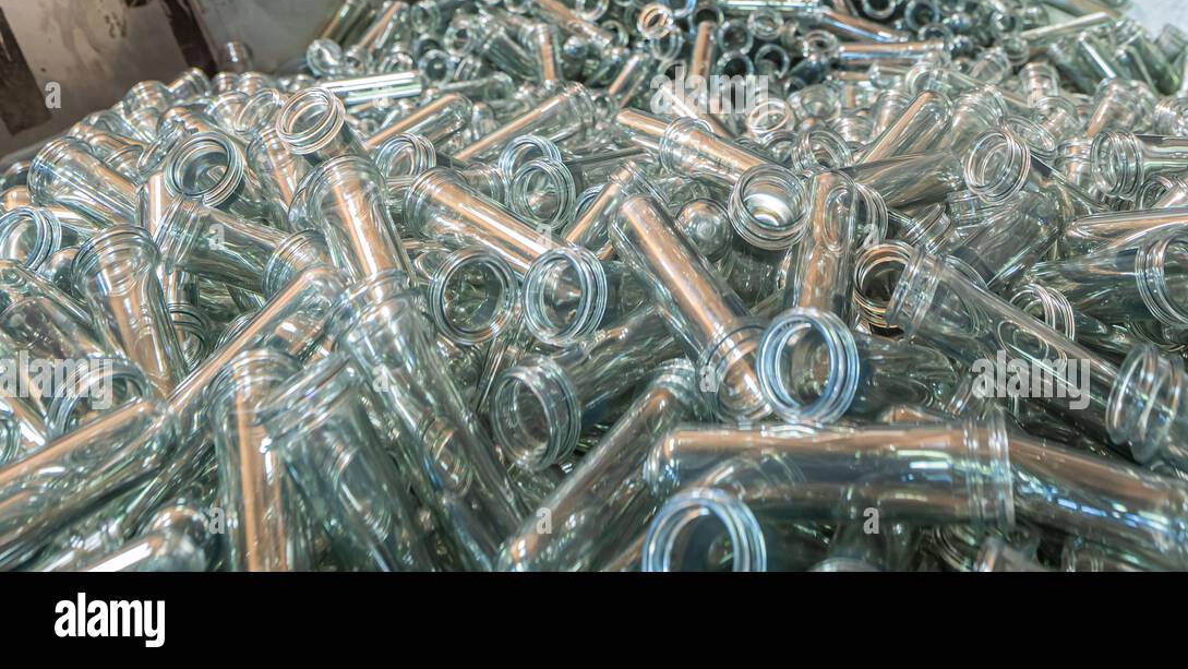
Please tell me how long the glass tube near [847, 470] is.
131 mm
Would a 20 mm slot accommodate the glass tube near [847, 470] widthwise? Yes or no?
no
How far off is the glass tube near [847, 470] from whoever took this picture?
578 mm
